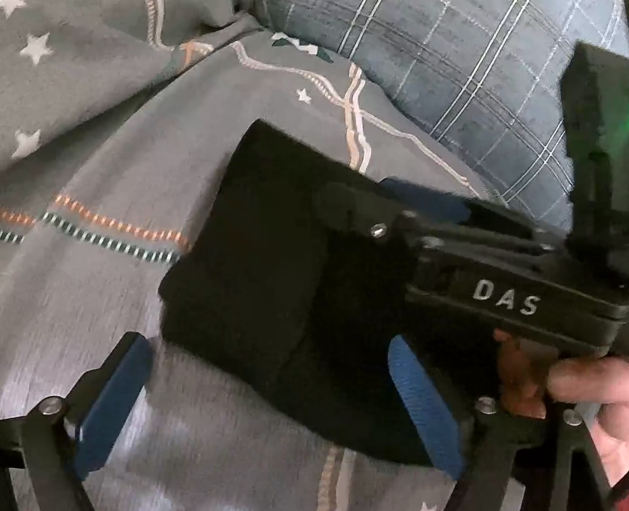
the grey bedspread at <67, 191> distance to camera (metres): 0.11
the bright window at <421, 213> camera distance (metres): not in view
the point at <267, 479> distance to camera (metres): 0.11
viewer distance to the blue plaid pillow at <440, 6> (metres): 0.30
